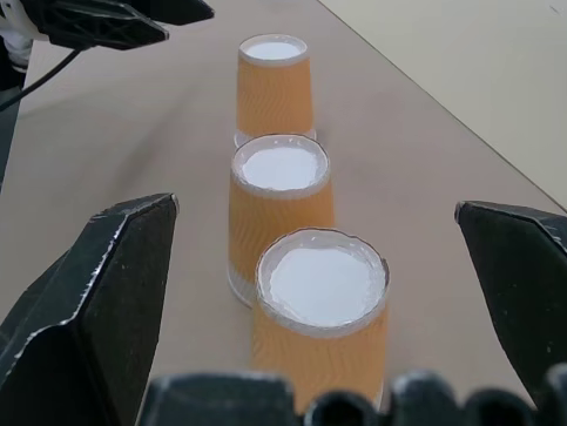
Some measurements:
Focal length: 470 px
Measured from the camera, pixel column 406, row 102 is 446 mm away.
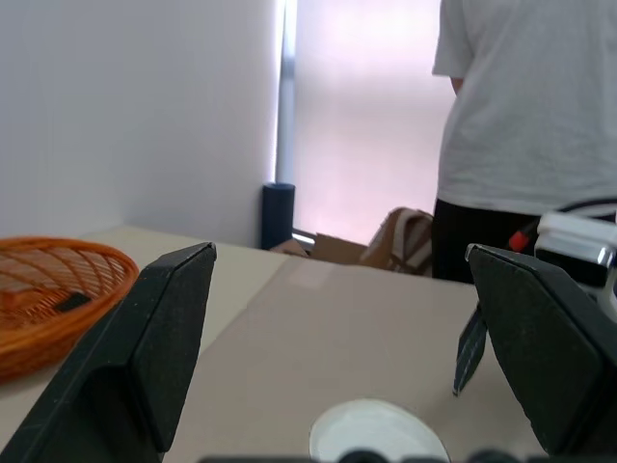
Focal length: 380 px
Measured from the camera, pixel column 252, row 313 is 538 mm away.
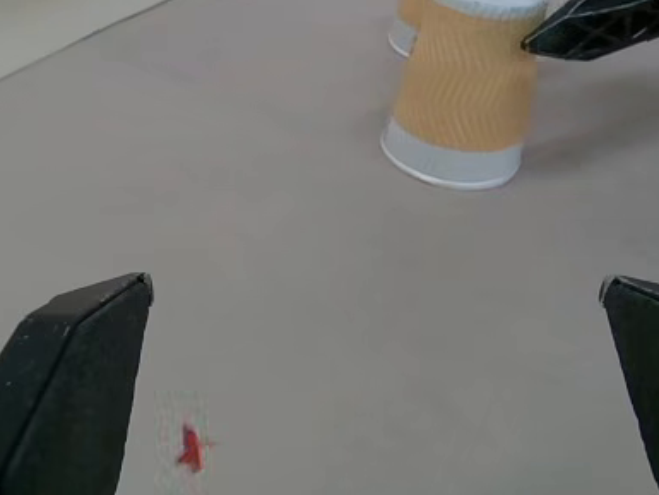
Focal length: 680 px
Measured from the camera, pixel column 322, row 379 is 223 mm away.
